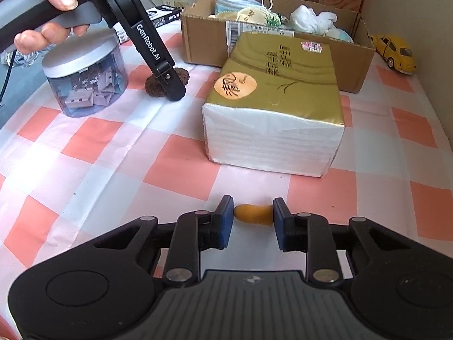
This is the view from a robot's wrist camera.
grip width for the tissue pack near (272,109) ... 9 cm.
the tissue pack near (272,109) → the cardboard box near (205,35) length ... 17 cm.
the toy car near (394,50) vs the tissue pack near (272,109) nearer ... The tissue pack.
